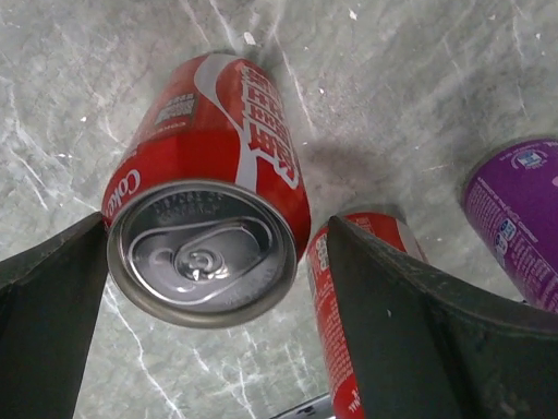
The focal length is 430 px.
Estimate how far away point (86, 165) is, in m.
0.239
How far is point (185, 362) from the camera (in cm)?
31.8
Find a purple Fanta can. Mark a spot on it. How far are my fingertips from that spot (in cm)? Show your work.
Where the fingertips would meet: pixel (227, 221), depth ≈ 14.9 cm
Purple Fanta can: pixel (516, 200), depth ≈ 19.5 cm
Forward = object depth - fingertip depth = 19.5 - 14.9 = 4.6 cm
Right of the fingertips ≈ 13.4 cm
Down from the fingertips ≈ -0.4 cm
Total distance = √(forward² + right² + down²) = √(4.6² + 13.4² + (-0.4)²) = 14.2 cm
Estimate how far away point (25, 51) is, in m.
0.209
